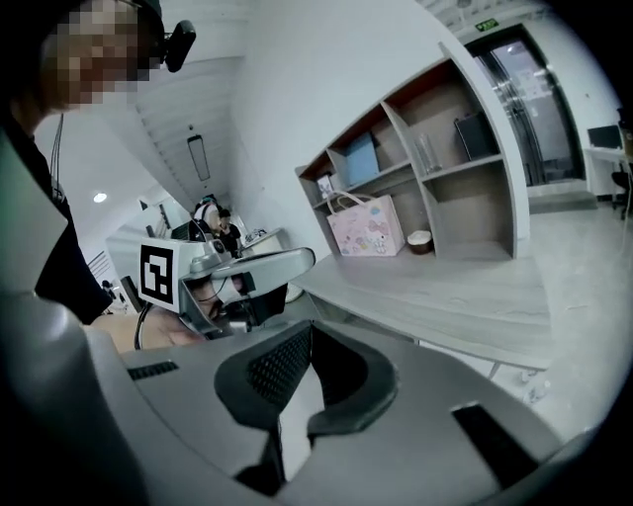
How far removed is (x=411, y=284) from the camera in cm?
40.5

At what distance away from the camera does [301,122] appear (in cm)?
78.8

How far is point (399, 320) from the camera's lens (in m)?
0.31

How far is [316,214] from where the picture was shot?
0.93 m

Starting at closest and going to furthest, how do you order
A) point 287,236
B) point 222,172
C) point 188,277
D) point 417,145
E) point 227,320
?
point 188,277 → point 227,320 → point 417,145 → point 287,236 → point 222,172

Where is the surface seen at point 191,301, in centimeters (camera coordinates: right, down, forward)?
(-11.4, 5.0, 11.0)

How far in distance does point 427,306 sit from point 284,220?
1594mm

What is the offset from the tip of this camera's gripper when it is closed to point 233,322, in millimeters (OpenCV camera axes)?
(-83, 31, 36)

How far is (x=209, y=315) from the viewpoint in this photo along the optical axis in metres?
0.12

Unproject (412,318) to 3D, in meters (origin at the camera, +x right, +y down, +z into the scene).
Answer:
(0.233, 0.170, 0.296)

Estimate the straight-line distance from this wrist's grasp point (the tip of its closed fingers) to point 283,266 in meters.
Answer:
0.05

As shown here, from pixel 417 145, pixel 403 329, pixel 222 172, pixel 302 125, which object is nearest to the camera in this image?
pixel 403 329

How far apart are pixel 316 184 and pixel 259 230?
1.21 metres

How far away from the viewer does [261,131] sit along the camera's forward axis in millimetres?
1176

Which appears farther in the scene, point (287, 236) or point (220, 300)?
point (287, 236)

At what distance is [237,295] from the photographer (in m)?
0.13

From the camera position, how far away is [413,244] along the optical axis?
51.1 centimetres

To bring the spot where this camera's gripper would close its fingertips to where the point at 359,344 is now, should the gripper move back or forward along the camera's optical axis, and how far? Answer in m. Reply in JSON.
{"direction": "back", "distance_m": 0.034}

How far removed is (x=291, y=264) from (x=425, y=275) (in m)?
0.46

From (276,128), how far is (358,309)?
53.64 inches

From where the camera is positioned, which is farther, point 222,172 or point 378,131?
point 222,172

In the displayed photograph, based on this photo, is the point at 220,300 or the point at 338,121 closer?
the point at 220,300

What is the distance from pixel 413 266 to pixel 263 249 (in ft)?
4.35

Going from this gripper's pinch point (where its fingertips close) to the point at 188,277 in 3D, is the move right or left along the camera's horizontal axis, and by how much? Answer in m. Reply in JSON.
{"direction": "left", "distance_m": 0.110}

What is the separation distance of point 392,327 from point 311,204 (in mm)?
788

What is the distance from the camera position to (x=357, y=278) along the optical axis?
591 mm

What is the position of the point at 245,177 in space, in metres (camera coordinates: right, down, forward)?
(-1.076, -1.096, 2.081)
